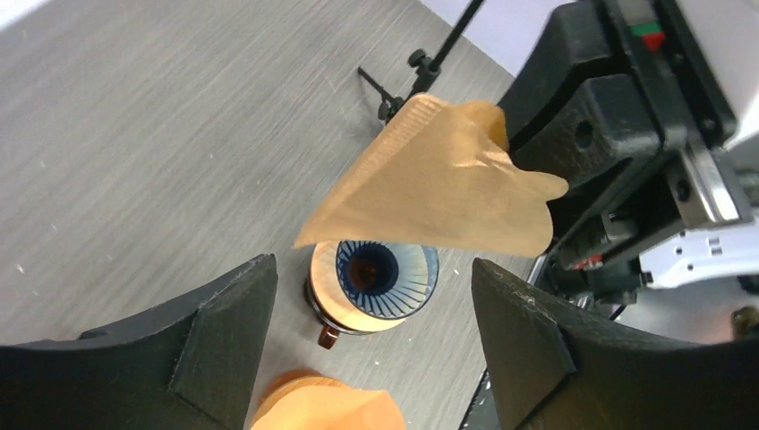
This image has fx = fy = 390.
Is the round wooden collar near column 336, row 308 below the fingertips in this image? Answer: Yes.
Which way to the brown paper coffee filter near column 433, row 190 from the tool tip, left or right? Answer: Looks like right.
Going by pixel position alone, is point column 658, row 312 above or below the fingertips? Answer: In the photo, point column 658, row 312 is below the fingertips.
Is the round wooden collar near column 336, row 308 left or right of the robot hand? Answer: I'd say left.
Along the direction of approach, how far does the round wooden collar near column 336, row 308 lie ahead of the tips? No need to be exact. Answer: The round wooden collar near column 336, row 308 is 3 in ahead.
